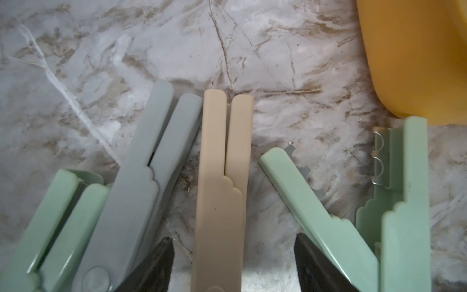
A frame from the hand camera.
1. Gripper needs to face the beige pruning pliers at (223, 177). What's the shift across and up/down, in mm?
5 to the left, 27 up
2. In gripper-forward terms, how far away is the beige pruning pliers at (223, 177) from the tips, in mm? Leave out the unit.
25
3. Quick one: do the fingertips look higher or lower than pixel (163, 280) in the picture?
higher
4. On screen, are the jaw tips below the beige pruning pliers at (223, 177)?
yes
